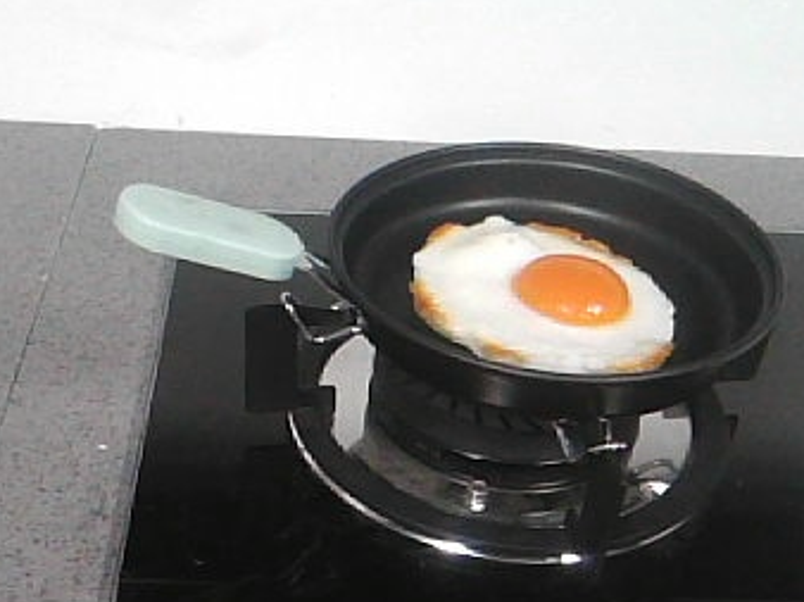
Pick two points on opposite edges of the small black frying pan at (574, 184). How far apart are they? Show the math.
Actual size ≈ 22.4 cm
Edge pixels: (114, 214), (775, 313)
Size in pixels = √((775 - 114)² + (313 - 214)²) = 668 px
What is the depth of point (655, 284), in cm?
45.7
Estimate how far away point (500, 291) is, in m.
0.43
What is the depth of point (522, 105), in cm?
68.3
